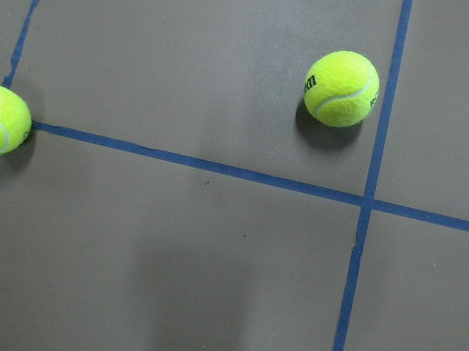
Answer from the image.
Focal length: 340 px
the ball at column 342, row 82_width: 6.3 centimeters
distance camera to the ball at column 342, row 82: 28.6 centimeters
